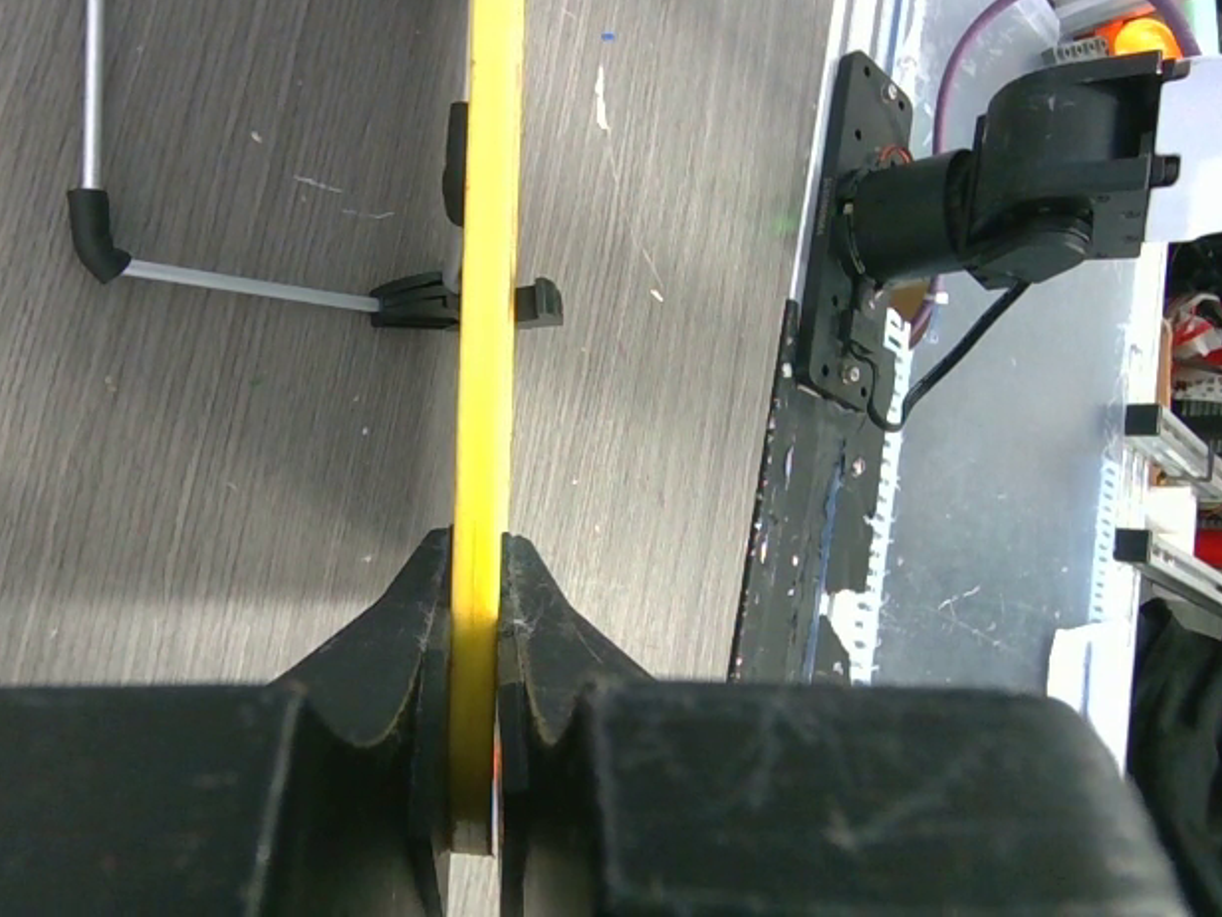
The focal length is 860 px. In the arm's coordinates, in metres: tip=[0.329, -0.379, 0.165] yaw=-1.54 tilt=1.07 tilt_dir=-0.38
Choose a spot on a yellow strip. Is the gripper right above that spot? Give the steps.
Yellow strip: pixel (488, 441)
Spot straight below the gripper: (207, 526)
Offset right in the image ≈ -0.026 m, ignoring height (the point only appears right of the landing spot because of the viewpoint)
Offset up in the image ≈ 0.016 m
Image right, in the arm's axes = (cos(yaw), sin(yaw)) = (cos(-1.54), sin(-1.54)) = (0.031, -1.000)
Image up, in the arm's axes = (-sin(yaw), cos(yaw)) = (1.000, 0.031)
Move = offset right · image right + offset up · image up = -0.026 · (0.031, -1.000) + 0.016 · (1.000, 0.031) = (0.015, 0.026) m
Target = tip + move = (0.329, -0.379) + (0.015, 0.026) = (0.344, -0.353) m
Length of the move = √(0.015² + 0.026²) = 0.030 m
Lined up (within 0.02 m)? 0.030 ≥ 0.02, so no
